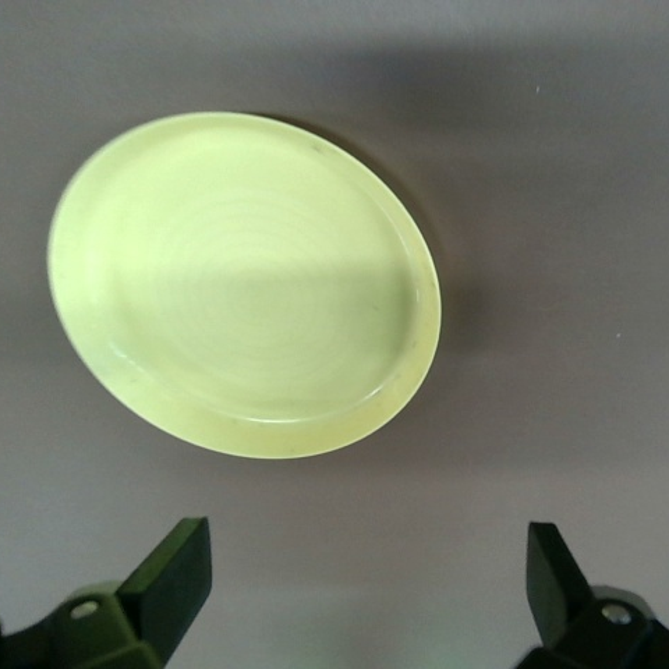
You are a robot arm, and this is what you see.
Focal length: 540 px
Would you mind estimating how wide the yellow plate at (247,282) is, in mm? No need to be exact.
191 millimeters.
Estimate how far from the lens the yellow plate at (247,282) is. Report lengths in mm. No need to be exact.
271 millimeters.
